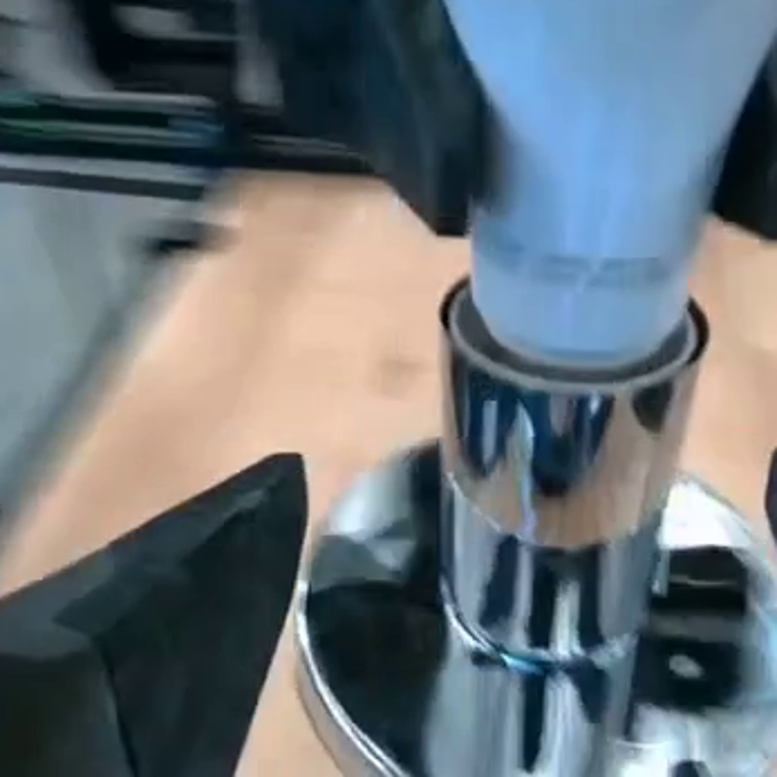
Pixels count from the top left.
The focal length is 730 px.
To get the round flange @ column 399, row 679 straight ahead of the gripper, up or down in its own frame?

Down

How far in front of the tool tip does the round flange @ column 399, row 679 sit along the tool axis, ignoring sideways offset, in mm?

20mm

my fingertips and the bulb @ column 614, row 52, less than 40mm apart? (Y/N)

N

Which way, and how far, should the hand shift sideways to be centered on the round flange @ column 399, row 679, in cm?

Left 2.4cm

